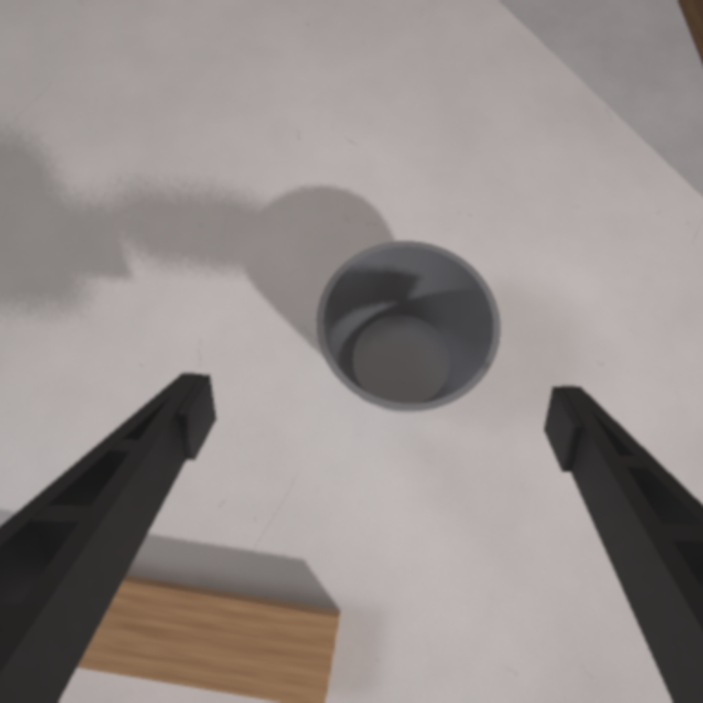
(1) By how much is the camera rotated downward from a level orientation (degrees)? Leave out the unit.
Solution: 70
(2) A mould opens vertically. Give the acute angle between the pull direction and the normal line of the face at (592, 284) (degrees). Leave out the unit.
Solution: 0
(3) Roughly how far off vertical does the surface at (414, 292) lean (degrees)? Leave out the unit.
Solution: 13
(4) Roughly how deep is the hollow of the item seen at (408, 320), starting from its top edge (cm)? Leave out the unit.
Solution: 3.6
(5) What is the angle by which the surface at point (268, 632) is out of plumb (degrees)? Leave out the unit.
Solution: 90
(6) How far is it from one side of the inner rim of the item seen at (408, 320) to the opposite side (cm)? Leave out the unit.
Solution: 5.2
